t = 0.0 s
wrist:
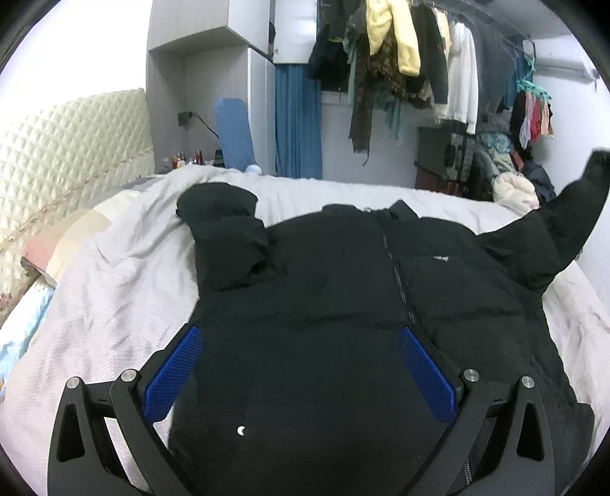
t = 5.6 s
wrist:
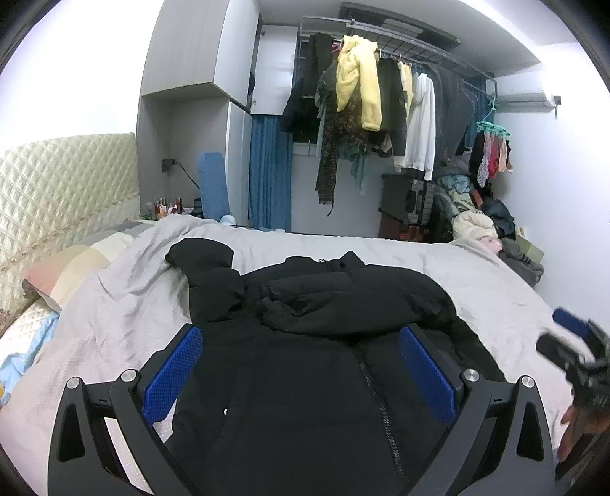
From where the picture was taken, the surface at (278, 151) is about 209.6 cm away.
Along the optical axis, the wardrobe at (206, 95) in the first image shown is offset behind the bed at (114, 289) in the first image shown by 80.4 cm.
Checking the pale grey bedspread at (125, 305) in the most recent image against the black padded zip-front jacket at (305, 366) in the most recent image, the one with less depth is the black padded zip-front jacket.
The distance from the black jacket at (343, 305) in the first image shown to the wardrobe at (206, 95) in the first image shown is 147.5 cm.
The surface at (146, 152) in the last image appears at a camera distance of 107.9 cm.
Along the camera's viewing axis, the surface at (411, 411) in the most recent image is 24.4 cm out.
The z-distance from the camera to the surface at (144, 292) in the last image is 53.0 cm.
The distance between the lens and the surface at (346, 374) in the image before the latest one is 21.5 cm.
